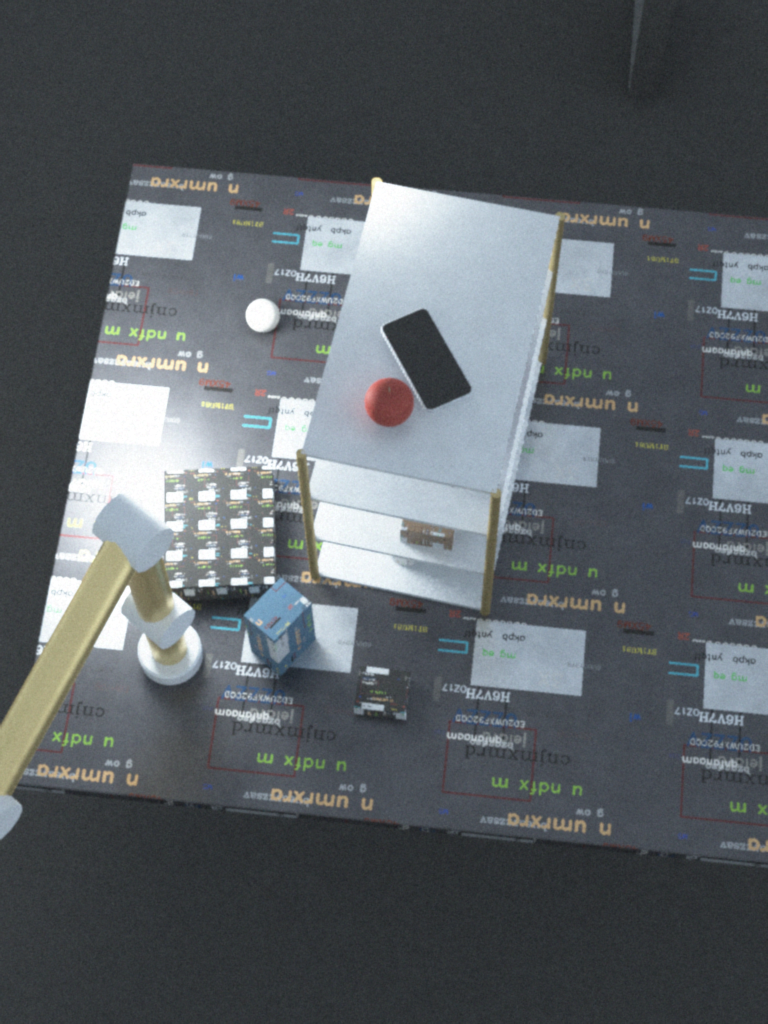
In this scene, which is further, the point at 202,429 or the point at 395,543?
the point at 202,429

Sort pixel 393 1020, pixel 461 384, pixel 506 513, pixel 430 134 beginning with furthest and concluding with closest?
pixel 430 134
pixel 393 1020
pixel 506 513
pixel 461 384

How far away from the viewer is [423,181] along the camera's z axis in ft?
14.386

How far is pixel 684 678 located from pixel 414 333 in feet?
2.365

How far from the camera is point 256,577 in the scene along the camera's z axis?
10.131ft

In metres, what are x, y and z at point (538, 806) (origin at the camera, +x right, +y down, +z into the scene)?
(0.237, 0.452, 2.981)

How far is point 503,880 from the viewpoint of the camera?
3712mm

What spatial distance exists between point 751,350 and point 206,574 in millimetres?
1008

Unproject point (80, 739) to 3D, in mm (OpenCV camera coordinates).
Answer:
(-474, 356, 3035)

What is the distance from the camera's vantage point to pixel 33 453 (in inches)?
161.75

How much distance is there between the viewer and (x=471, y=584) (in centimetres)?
312.9

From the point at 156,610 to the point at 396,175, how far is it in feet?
6.008

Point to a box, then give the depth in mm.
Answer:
[280,626], 2945 mm

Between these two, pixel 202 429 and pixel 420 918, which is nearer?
pixel 202 429

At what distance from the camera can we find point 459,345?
110.84 inches

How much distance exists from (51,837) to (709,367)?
1.552m

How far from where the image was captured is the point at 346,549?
3.157m

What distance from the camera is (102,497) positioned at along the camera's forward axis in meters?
3.211
